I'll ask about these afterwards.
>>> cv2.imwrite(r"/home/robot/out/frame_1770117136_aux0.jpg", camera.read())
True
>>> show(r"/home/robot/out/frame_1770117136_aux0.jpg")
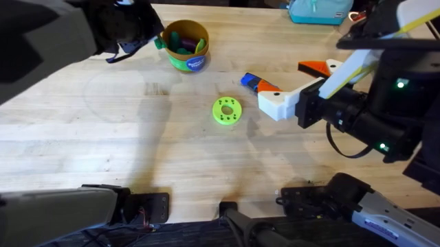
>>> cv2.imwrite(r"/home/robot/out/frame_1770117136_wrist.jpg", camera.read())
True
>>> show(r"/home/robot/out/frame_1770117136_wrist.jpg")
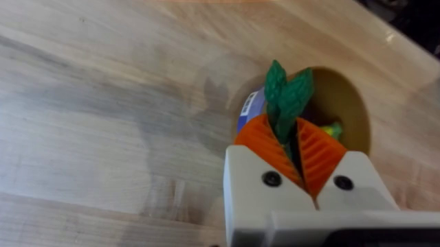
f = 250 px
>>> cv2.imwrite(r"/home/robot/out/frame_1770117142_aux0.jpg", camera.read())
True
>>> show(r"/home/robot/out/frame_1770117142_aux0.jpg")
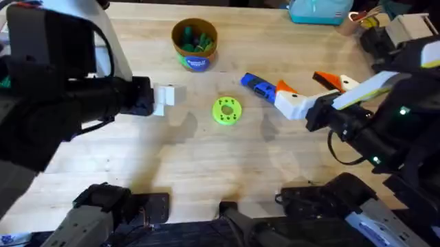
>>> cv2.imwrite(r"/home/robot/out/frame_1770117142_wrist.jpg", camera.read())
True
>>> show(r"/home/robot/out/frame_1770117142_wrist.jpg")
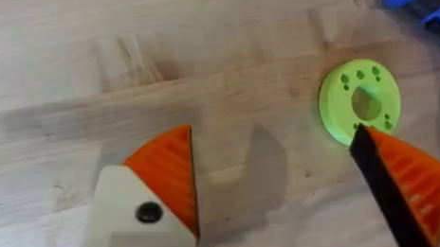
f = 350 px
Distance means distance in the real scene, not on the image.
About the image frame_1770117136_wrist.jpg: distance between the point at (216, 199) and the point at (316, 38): 29.8 centimetres.
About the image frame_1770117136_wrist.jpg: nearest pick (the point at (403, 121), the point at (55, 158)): The point at (55, 158).
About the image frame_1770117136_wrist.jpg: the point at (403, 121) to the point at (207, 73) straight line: 40.8 centimetres.
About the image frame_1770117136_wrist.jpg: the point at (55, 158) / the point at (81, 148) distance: 2.4 centimetres.
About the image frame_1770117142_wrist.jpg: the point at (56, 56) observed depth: 16.3 centimetres.
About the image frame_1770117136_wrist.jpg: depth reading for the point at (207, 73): 31.9 centimetres.
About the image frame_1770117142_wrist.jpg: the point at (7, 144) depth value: 15.2 centimetres.
